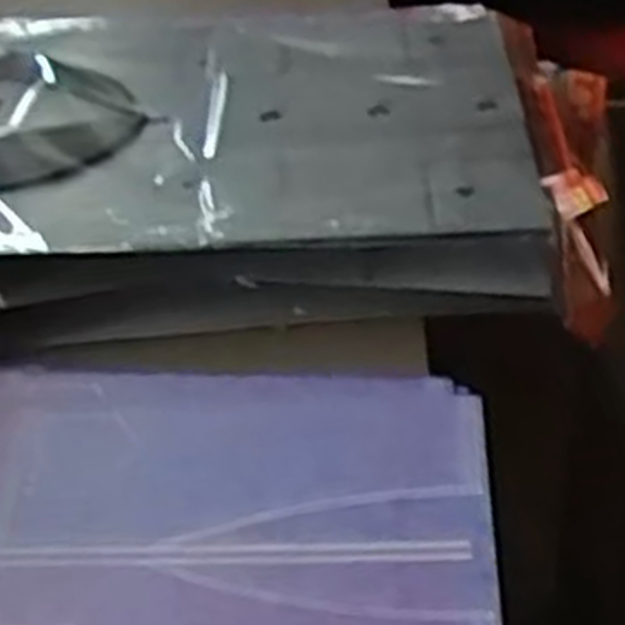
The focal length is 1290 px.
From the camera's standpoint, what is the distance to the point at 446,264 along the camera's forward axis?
72.5 centimetres

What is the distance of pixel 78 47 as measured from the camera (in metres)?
0.917

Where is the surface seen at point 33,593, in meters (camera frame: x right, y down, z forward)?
(-0.131, 0.132, 0.618)

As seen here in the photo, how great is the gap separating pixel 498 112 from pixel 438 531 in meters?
0.312

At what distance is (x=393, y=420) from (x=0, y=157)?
298 millimetres

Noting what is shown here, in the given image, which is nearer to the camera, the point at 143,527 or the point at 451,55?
the point at 143,527

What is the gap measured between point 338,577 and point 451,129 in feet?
1.063

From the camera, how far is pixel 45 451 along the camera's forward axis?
69.4 centimetres

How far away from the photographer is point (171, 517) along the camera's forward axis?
64.6 cm

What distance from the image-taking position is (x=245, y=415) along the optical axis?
690 millimetres

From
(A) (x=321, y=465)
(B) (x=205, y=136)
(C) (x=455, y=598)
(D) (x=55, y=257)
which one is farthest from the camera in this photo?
(B) (x=205, y=136)

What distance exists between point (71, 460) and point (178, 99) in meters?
0.290

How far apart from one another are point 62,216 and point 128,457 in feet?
0.517

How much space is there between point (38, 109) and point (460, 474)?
1.378 ft

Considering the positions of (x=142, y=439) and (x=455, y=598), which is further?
(x=142, y=439)

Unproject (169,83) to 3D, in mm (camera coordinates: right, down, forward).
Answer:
(-98, -157, 883)

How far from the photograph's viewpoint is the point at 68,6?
57.90 inches

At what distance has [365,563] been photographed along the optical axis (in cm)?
61.5

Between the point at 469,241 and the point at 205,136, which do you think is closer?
the point at 469,241

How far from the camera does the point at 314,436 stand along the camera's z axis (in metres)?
0.677

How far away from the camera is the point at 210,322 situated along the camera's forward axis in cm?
76.6

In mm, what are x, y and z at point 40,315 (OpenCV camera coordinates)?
(-159, 2, 761)

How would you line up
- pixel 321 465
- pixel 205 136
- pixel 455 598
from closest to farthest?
pixel 455 598
pixel 321 465
pixel 205 136
